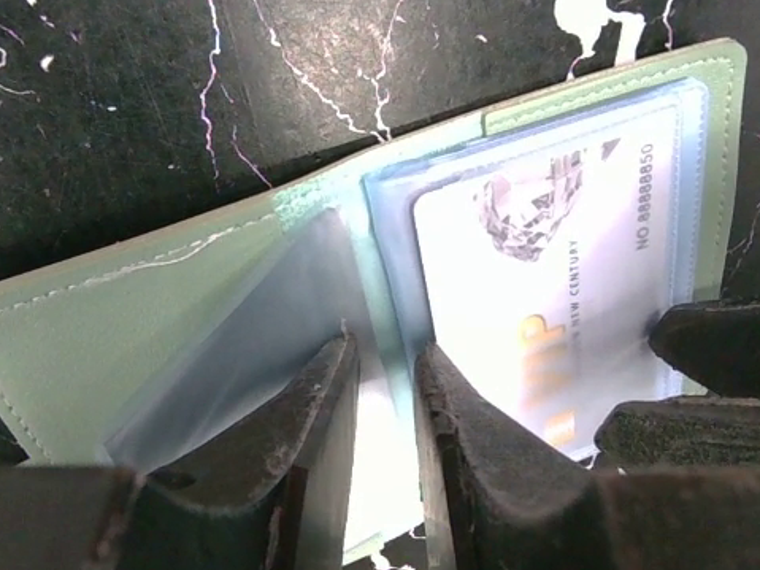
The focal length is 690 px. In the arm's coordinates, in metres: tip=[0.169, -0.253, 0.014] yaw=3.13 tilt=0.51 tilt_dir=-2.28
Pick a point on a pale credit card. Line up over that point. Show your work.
Pale credit card: pixel (545, 246)
Where the gripper would land: (378, 350)
Error right in the image ~ 0.037 m
Error up in the image ~ 0.021 m
Image right, in the arm's axes = (cos(yaw), sin(yaw)) = (cos(3.13), sin(3.13)) = (-1.000, 0.012)
Image up, in the arm's axes = (-sin(yaw), cos(yaw)) = (-0.012, -1.000)
Move = error right * image right + error up * image up = 0.037 * (-1.000, 0.012) + 0.021 * (-0.012, -1.000) = (-0.037, -0.021) m
Goal = tip + move = (0.169, -0.253) + (-0.037, -0.021) = (0.132, -0.274) m
Length of the move = sqrt((-0.037)**2 + (-0.021)**2) = 0.043 m
Lined up before moving (within 0.02 m)? 0.043 >= 0.02, so no
